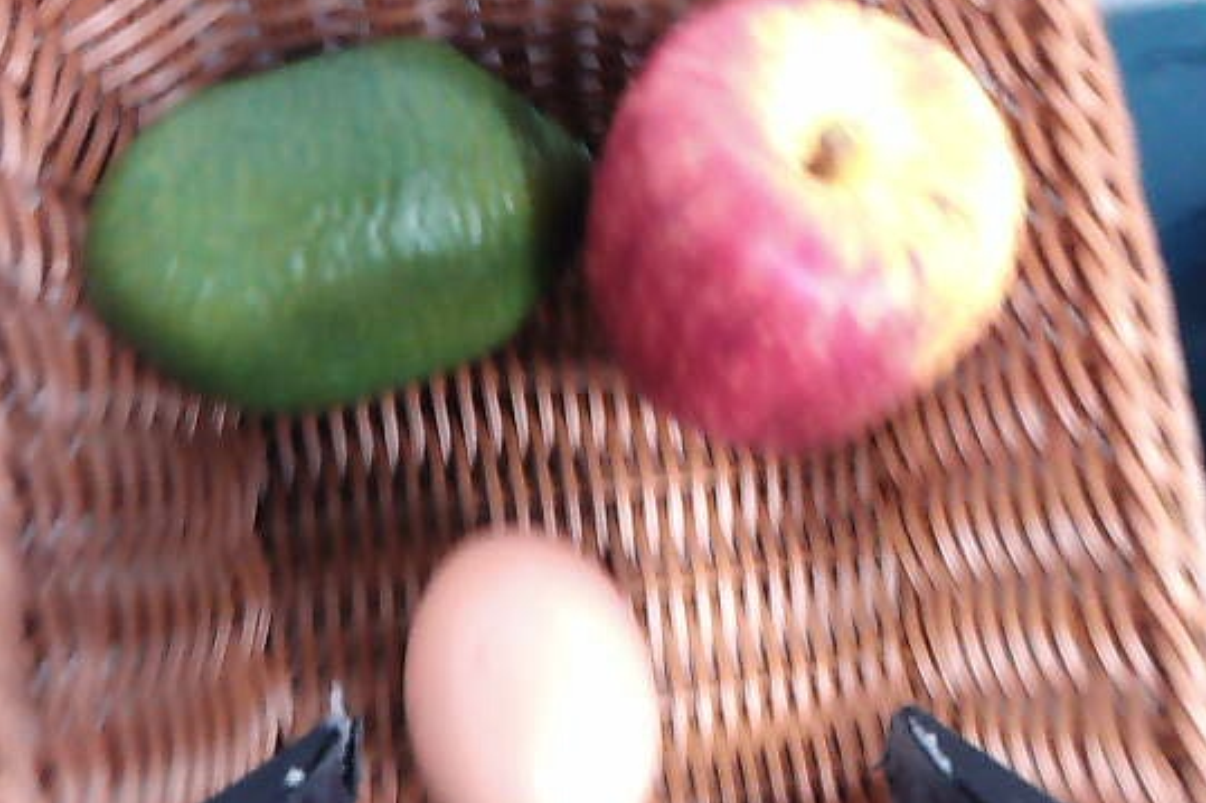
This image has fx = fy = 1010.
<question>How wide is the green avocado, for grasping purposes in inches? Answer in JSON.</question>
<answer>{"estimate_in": 2.1}</answer>
